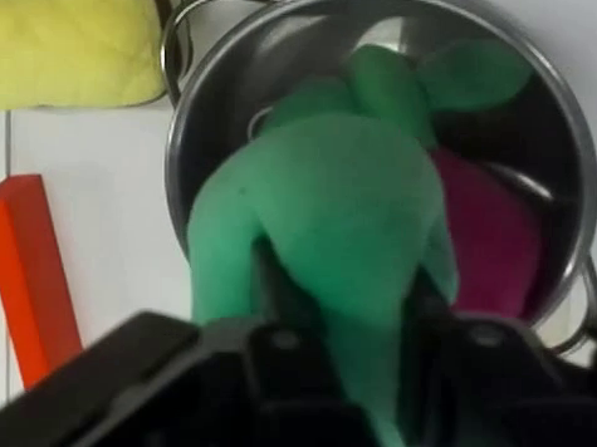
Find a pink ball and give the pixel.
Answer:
[488,237]

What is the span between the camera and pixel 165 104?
33.3cm

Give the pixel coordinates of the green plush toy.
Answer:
(343, 183)

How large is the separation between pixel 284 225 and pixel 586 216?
126mm

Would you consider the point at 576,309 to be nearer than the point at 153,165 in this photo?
Yes

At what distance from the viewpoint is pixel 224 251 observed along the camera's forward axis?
17.1cm

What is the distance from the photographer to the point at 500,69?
11.03 inches

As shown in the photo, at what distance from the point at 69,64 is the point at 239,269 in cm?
14.2

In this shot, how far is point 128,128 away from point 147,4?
2.83 inches

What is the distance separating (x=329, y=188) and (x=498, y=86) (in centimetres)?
13.6

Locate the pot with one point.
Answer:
(287, 38)

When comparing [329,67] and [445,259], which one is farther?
[329,67]

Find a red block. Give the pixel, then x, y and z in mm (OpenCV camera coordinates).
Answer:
(29, 276), at (-103, 21, 344)

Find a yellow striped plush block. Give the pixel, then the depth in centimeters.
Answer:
(54, 34), 27.8 centimeters

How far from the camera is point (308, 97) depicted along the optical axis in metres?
0.288

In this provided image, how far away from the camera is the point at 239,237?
169 millimetres

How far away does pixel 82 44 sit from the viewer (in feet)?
0.910

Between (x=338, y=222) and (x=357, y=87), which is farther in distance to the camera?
(x=357, y=87)

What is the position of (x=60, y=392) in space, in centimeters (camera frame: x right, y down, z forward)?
(-2.9, 2.1, 11.1)

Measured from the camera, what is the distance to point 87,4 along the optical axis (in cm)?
27.4

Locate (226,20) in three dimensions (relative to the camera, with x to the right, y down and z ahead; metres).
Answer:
(-0.024, -0.066, 0.299)

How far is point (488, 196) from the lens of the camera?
0.258 meters
